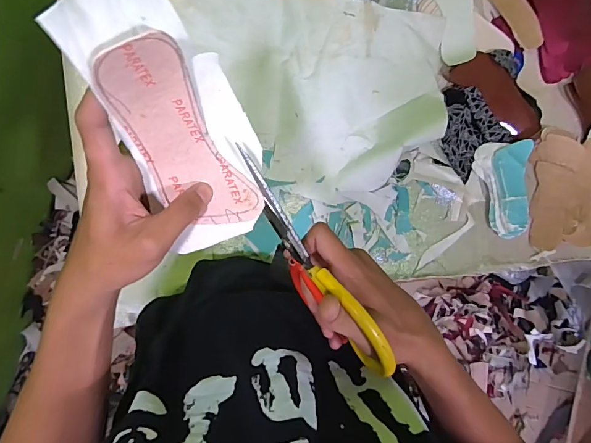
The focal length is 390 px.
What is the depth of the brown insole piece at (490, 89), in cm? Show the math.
Edges: (453, 66), (537, 134)
Real size ≈ 20.1 cm
Size in the image = √((537 - 453)² + (134 - 66)²) = 108 px
Depth = focal length · real size / size in the image = 390 · 20.1 / 108 = 72.6 cm
